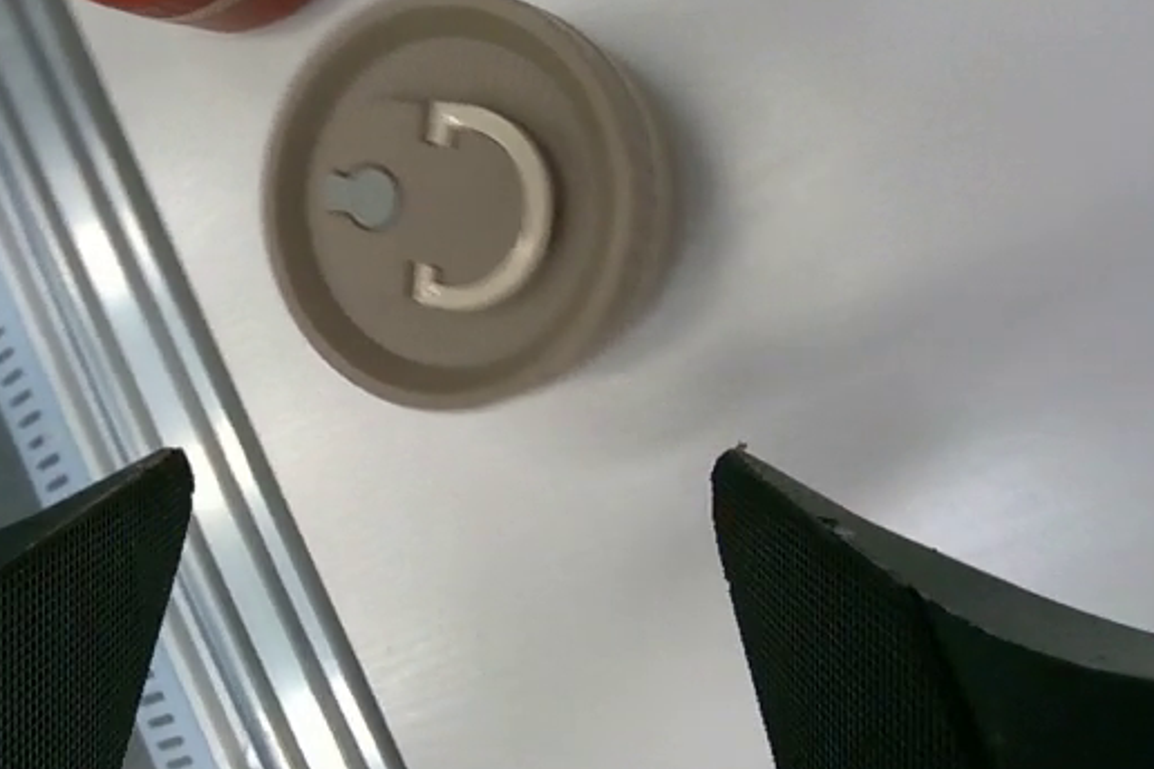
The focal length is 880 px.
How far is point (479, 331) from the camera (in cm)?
24.0
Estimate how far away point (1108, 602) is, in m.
0.23
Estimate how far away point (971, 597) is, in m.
0.09
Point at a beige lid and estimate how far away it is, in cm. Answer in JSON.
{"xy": [470, 186], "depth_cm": 23.3}
